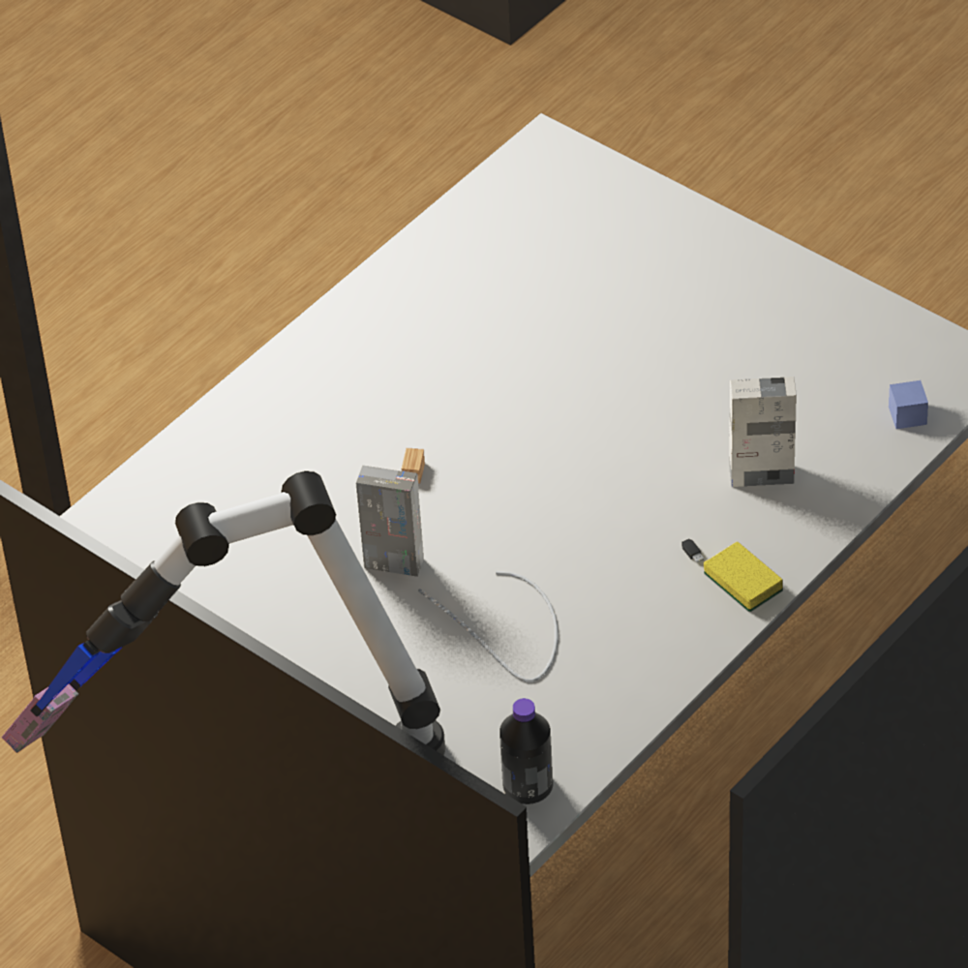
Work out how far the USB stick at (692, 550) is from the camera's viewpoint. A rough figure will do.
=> approximately 17 ft
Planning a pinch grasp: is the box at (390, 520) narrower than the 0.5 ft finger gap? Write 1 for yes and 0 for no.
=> 1
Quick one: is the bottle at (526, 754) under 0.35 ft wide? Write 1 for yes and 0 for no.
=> 1
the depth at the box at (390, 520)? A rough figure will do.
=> approximately 17 ft
